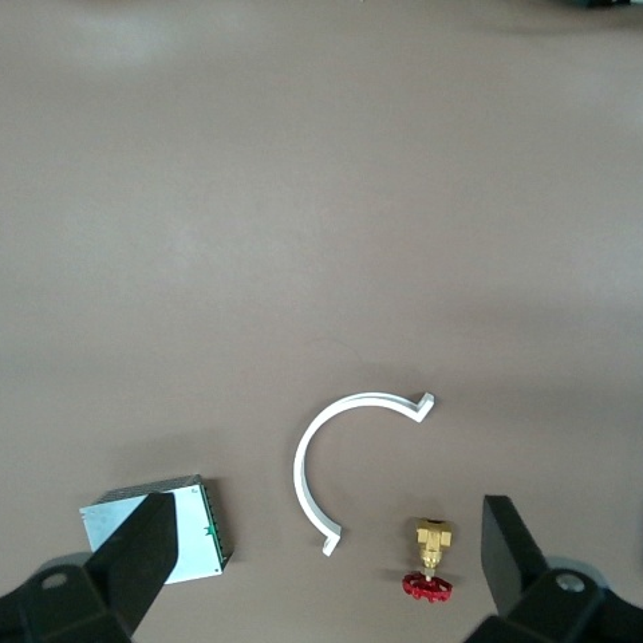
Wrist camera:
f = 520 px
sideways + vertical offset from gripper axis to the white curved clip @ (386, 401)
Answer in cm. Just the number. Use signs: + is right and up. 3.4, -4.3
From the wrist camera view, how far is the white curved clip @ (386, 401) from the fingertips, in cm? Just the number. 35.8
